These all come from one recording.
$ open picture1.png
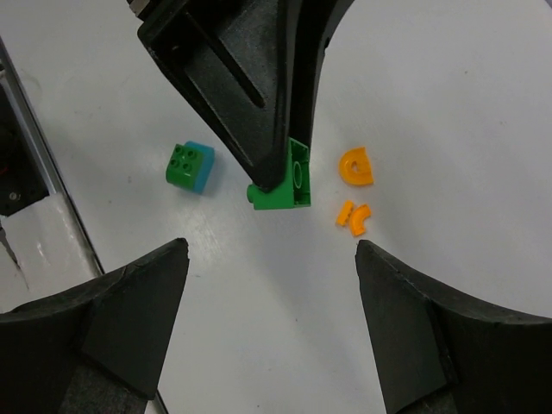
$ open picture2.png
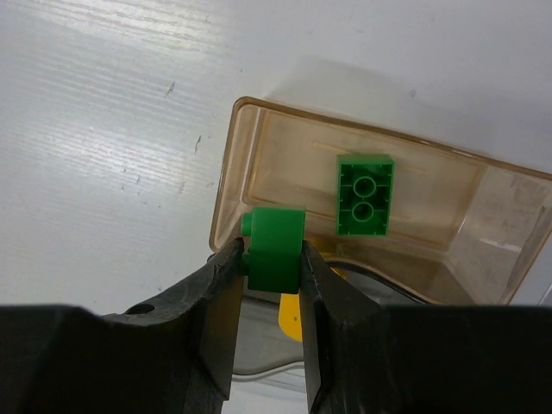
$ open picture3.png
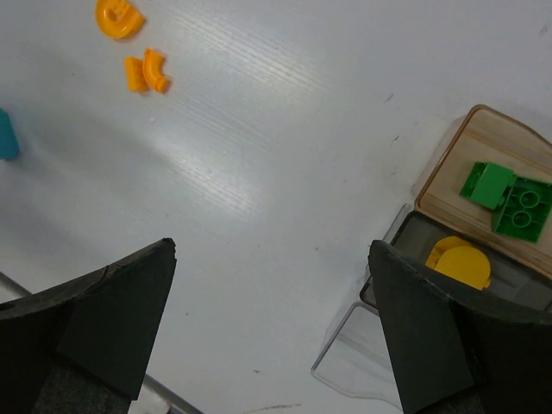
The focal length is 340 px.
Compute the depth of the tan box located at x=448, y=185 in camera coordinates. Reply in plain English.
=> The distance between the lens and the tan box located at x=448, y=185 is 29.0 centimetres.
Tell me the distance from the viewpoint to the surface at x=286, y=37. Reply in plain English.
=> The surface at x=286, y=37 is at a depth of 30.3 centimetres.
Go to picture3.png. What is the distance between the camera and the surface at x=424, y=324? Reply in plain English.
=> In camera coordinates, the surface at x=424, y=324 has a depth of 9.1 centimetres.
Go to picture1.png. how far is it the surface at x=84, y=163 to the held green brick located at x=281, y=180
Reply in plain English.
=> The distance separating the surface at x=84, y=163 and the held green brick located at x=281, y=180 is roughly 43.1 centimetres.
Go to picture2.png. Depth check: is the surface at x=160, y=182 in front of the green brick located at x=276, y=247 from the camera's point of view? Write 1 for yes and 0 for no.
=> 0
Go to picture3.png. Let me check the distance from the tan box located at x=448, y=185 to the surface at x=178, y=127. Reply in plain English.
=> The estimated distance from the surface at x=178, y=127 to the tan box located at x=448, y=185 is 26.1 centimetres.
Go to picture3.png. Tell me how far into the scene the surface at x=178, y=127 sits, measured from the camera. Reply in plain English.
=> The distance from the camera to the surface at x=178, y=127 is 34.3 centimetres.
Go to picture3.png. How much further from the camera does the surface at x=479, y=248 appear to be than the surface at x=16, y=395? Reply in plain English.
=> The difference in camera distance, the surface at x=479, y=248 minus the surface at x=16, y=395, is 20.5 centimetres.
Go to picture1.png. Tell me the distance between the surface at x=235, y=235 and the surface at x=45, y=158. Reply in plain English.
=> Straight-line distance, the surface at x=235, y=235 to the surface at x=45, y=158: 29.8 centimetres.
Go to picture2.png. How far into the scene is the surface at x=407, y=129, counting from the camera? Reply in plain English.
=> Measured from the camera, the surface at x=407, y=129 is 21.0 centimetres away.
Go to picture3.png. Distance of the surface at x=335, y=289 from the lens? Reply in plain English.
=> The distance between the lens and the surface at x=335, y=289 is 33.0 centimetres.
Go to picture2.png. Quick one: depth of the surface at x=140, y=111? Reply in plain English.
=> The distance between the camera and the surface at x=140, y=111 comes out to 21.6 centimetres.
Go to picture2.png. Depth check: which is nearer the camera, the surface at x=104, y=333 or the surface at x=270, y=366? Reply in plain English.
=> Of the two, the surface at x=104, y=333 and the surface at x=270, y=366, the one nearest the camera is the surface at x=104, y=333.
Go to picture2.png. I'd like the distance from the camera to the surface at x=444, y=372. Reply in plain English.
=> Seen from the camera, the surface at x=444, y=372 lies at a depth of 3.0 centimetres.
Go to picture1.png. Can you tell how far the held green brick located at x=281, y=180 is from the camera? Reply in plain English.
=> Relative to the camera, the held green brick located at x=281, y=180 sits at a depth of 14.9 centimetres.
